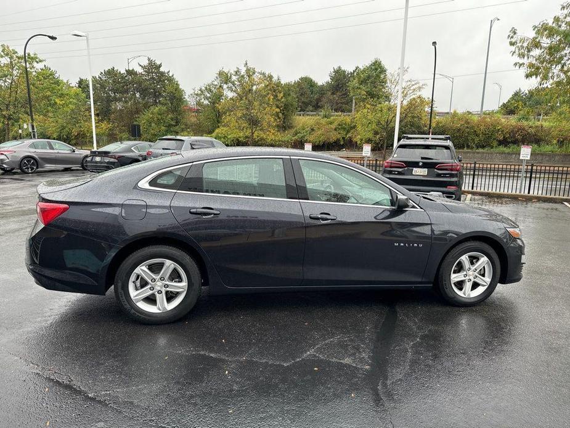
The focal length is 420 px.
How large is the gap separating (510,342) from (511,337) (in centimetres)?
13

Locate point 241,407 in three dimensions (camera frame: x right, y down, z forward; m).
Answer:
(-0.28, 1.26, 2.75)

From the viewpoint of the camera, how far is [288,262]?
4.00 m

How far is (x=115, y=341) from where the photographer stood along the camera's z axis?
3.58 metres

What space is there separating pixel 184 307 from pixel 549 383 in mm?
3000

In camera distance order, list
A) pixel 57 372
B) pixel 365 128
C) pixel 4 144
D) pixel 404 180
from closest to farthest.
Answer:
pixel 57 372 < pixel 404 180 < pixel 4 144 < pixel 365 128

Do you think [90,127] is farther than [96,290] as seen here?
Yes

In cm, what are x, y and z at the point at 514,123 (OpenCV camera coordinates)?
(2079, -824, 3834)

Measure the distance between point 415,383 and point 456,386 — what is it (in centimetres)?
29

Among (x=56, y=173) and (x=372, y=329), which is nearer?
(x=372, y=329)

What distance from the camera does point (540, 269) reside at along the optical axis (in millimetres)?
5875

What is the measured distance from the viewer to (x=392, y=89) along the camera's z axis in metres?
32.5

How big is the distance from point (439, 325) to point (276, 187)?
2040 millimetres

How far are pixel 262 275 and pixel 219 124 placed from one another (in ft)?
162

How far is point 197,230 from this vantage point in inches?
150

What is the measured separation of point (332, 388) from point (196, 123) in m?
54.6

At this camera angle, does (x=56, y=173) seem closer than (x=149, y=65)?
Yes

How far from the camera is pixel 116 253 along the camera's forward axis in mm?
3750

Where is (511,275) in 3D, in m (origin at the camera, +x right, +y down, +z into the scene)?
(2.40, 0.66, 4.49)

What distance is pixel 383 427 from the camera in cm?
259

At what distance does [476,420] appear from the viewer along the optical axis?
266cm

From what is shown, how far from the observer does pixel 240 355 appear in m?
3.41

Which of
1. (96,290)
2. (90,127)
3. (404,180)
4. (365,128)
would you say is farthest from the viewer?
(90,127)
